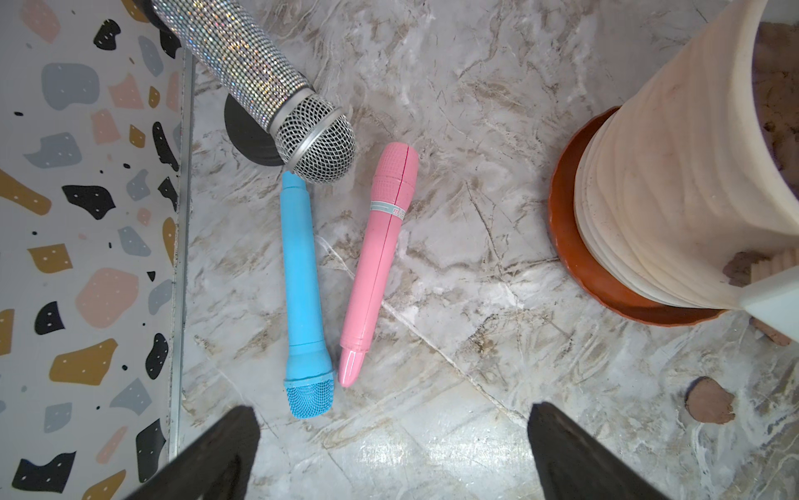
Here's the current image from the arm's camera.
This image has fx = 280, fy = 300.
| the cream ribbed ceramic pot at [670, 173] side relative to gripper (left/right) | right |
| fingers to the cream ribbed ceramic pot at [670, 173] forward along the tool axis (centimeters) | 11.7 |
| range to the terracotta saucer at [574, 259] from gripper tips (centimeters) | 28.2 |
